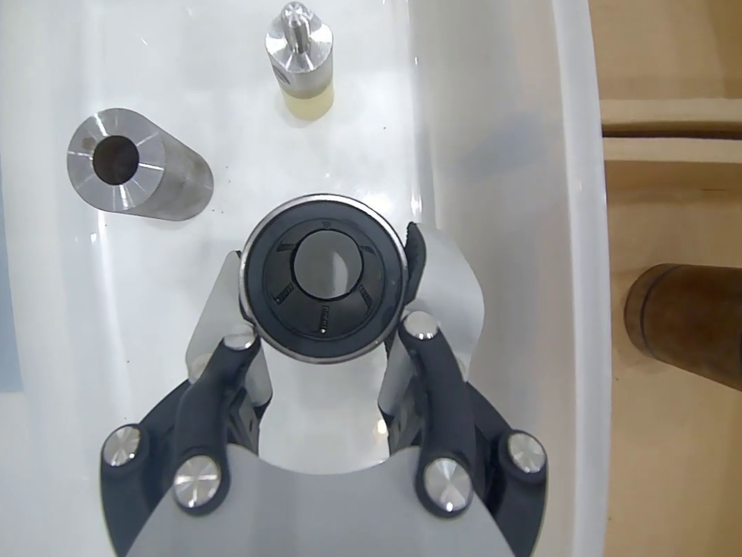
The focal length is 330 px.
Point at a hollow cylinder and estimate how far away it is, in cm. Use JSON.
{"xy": [139, 174], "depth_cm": 12.0}
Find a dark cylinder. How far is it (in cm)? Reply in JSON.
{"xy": [702, 325], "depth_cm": 12.9}
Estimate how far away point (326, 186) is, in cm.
17.0
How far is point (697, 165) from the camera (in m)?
0.11
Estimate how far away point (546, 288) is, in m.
0.09
